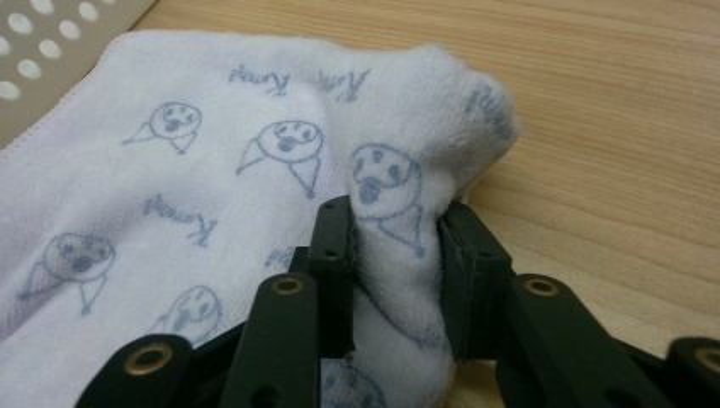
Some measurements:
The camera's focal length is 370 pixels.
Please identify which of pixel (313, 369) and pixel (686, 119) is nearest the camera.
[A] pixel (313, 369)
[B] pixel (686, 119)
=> [A] pixel (313, 369)
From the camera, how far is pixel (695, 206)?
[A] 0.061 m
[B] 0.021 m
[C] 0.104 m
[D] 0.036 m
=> [C] 0.104 m
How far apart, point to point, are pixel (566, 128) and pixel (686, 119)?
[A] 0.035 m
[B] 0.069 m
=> [A] 0.035 m
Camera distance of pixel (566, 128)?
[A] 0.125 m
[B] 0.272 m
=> [A] 0.125 m
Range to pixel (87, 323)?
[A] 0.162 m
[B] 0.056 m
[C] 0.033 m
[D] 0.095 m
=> [D] 0.095 m
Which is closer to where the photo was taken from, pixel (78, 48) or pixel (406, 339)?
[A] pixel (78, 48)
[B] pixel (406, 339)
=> [B] pixel (406, 339)
